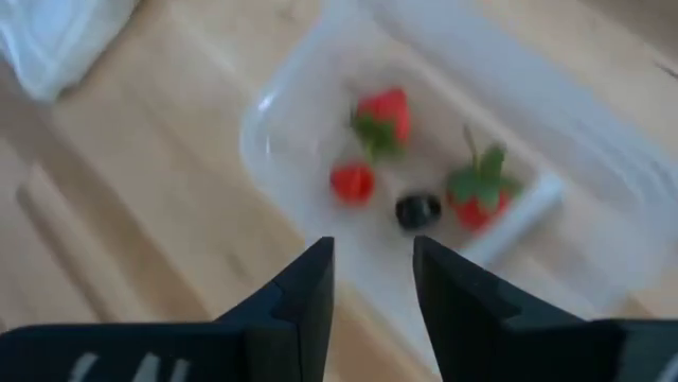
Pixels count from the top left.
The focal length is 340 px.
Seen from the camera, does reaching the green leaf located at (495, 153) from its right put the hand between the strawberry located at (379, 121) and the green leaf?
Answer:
No.
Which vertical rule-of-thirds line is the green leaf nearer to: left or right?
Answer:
Right.
